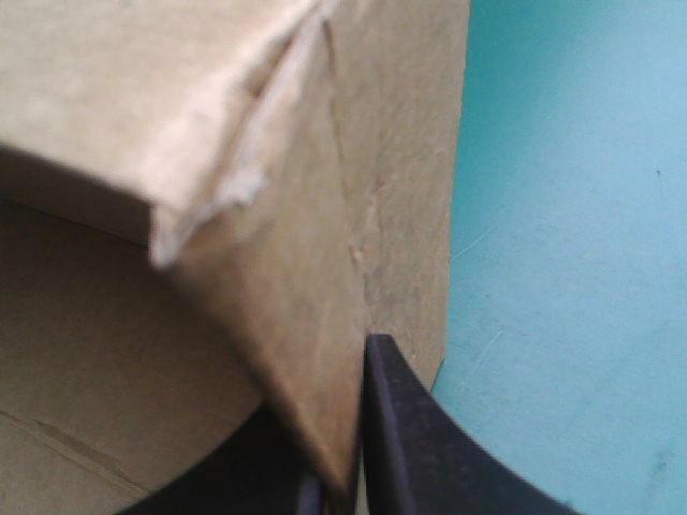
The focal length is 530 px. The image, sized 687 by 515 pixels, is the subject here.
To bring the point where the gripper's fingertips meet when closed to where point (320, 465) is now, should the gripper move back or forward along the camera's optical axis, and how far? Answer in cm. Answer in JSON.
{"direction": "back", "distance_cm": 4.6}

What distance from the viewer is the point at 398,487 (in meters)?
0.065

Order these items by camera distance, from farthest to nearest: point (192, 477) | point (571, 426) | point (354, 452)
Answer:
point (571, 426) > point (354, 452) > point (192, 477)

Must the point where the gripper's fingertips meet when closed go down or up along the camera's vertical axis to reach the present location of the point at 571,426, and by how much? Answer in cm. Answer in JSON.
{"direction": "down", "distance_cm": 4.2}

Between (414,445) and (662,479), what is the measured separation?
16.4cm

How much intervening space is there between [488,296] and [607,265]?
55 mm

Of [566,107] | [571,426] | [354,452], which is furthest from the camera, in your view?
[566,107]

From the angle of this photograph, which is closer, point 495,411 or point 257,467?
point 257,467

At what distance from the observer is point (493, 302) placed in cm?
23.7

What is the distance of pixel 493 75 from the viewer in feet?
1.047

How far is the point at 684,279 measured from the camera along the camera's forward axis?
0.755ft

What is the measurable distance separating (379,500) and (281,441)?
2.0cm

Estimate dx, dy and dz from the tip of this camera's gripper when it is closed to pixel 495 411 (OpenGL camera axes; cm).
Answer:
(5.9, -3.8, -8.7)

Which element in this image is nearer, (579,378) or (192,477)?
(192,477)

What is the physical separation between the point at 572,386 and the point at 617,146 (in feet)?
0.441

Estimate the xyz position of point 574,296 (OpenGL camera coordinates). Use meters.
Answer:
(0.101, -0.028, -0.233)

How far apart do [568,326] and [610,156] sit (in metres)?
0.101

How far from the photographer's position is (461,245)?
256mm

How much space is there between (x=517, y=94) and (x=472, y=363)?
0.166m

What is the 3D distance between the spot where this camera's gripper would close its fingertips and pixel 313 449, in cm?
5.0

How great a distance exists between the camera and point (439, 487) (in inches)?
2.55

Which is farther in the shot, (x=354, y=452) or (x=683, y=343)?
(x=683, y=343)

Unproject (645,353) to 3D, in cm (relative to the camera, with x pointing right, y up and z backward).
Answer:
(12.1, -4.9, -21.5)

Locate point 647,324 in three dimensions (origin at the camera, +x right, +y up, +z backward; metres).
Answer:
(0.126, -0.038, -0.221)

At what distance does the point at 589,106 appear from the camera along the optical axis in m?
0.296

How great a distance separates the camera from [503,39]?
33.7 centimetres

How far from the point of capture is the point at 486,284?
242 mm
